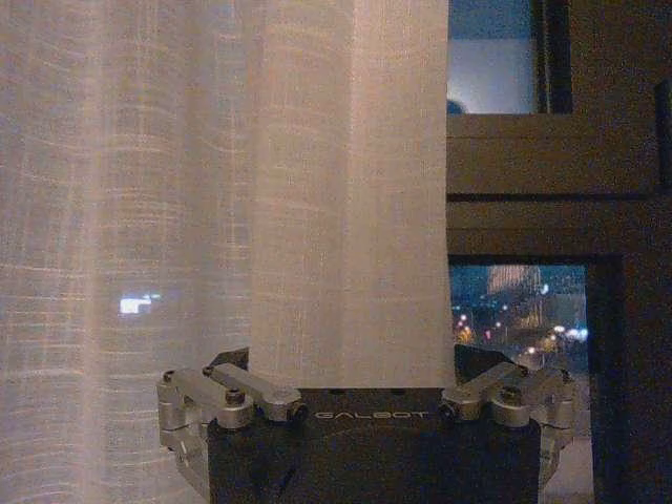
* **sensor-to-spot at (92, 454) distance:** 214 mm
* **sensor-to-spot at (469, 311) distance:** 377 mm
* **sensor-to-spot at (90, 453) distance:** 214 mm
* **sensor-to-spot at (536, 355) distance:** 381 mm
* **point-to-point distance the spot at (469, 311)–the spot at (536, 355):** 76 mm
